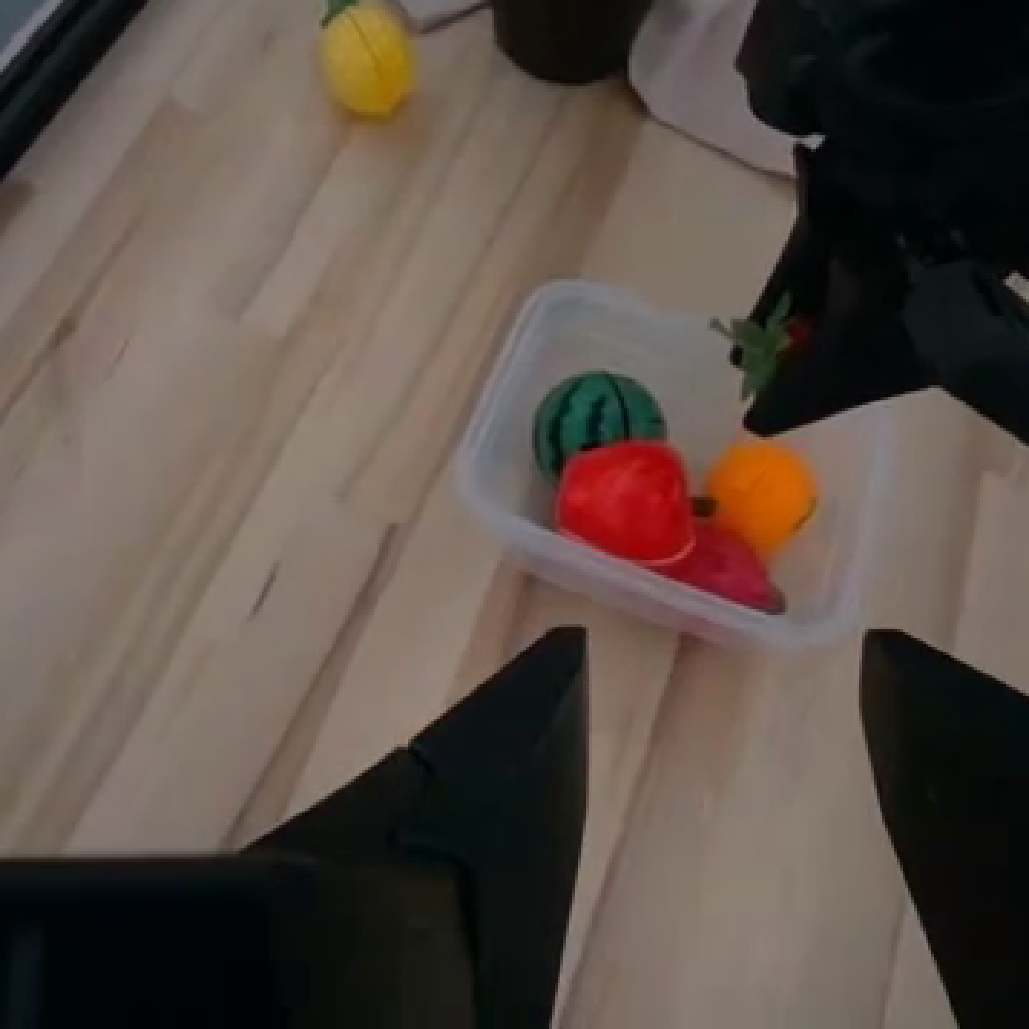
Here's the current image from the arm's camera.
(1) After rotating the picture a whole turn, is the red fruit at (622, 498) on the left or right of the yellow pineapple-like fruit at (366, 50)?
Solution: right
(2) To move the view from the yellow pineapple-like fruit at (366, 50) over to the watermelon, should the camera pan right or left?
Solution: right
(3) Rejecting the object shown lower in the frame, which of the red fruit at (622, 498) or the yellow pineapple-like fruit at (366, 50) would be chosen?
Solution: the yellow pineapple-like fruit
